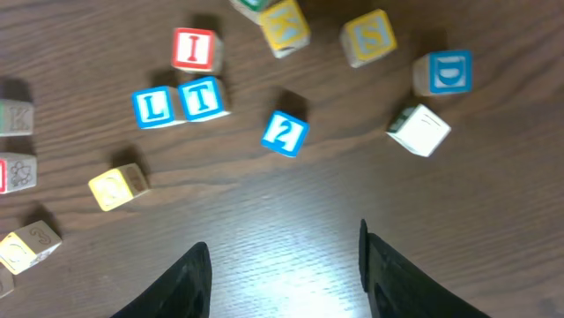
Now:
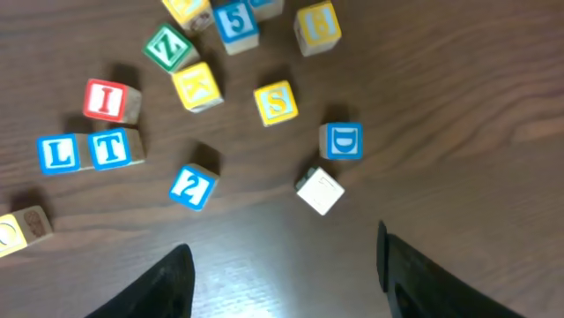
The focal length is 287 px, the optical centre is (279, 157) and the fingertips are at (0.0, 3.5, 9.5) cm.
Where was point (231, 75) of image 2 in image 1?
[315, 13]
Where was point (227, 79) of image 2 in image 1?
[312, 17]
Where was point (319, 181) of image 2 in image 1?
[422, 119]
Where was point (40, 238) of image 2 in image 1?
[141, 193]
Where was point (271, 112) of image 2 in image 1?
[365, 46]
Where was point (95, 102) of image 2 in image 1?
[183, 51]
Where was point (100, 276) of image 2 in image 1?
[193, 230]
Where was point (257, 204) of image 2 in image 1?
[349, 151]
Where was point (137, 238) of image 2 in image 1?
[227, 191]
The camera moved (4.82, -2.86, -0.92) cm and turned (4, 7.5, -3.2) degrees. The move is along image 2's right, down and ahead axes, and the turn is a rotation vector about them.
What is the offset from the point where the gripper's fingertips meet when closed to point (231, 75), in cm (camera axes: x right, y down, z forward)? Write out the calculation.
In image 1: (315, 13)
Lens distortion: small
Corrected for the turn = (315, 13) rotated by (-4, -7.5, 3.2) degrees = (284, 40)
Parallax in x = 284 − 231 = 53 px
Pixels from centre = 284 − 279 = 5 px
Depth = (focal length × move right − pixels from centre × move ahead) / parallax = (287 × 4.82 − 5 × (-0.92)) / 53 = (1383.34 − (-4.6)) / 53 = 1387.94 / 53 = 26.2 cm
Right of the camera = (x − centre x) × depth / focal length = (231 − 279) × 26.2 / 287 = -4.4 cm
Down from the camera = (y − centre y) × depth / focal length = (75 − 157) × 26.2 / 287 = -7.5 cm
Offset = (right, down, depth) − fingertips = (-4.4, -7.5, 26.2) − (0.0, 3.5, 9.5) = (-4.4, -11.0, 16.7) cm
Would the fingertips close on that exact spot? no
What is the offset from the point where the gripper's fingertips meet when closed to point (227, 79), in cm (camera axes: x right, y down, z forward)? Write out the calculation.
In image 1: (312, 17)
Lens distortion: small
Corrected for the turn = (312, 17) rotated by (-4, -7.5, 3.2) degrees = (281, 43)
Parallax in x = 281 − 227 = 54 px
Pixels from centre = 281 − 279 = 2 px
Depth = (focal length × move right − pixels from centre × move ahead) / parallax = (287 × 4.82 − 2 × (-0.92)) / 54 = (1383.34 − (-1.84)) / 54 = 1385.18 / 54 = 25.7 cm
Right of the camera = (x − centre x) × depth / focal length = (227 − 279) × 25.7 / 287 = -4.7 cm
Down from the camera = (y − centre y) × depth / focal length = (79 − 157) × 25.7 / 287 = -7.0 cm
Offset = (right, down, depth) − fingertips = (-4.7, -7.0, 25.7) − (0.0, 3.5, 9.5) = (-4.7, -10.5, 16.2) cm
Would the fingertips close on that exact spot? no
